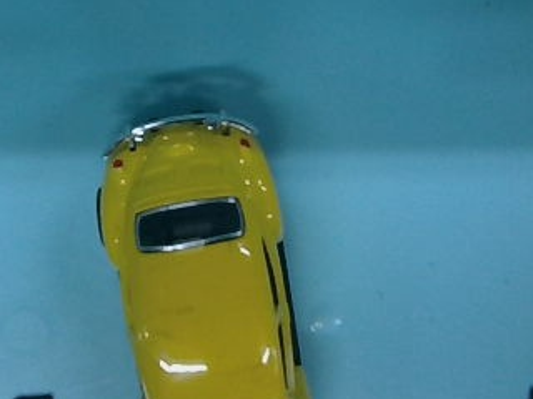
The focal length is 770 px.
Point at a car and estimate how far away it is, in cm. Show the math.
Location: (187, 197)
Endpoints: (127, 322), (290, 293)
Span in the image = √((290 − 127)² + (322 − 293)²) = 166 px
Physical span ≈ 4.1 cm
Distance from the camera = focal length × physical span / span in the image = 770 × 4.1 / 166 = 19.0 cm
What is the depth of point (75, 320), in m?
0.221
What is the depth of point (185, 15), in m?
0.207
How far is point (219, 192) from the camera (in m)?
0.185
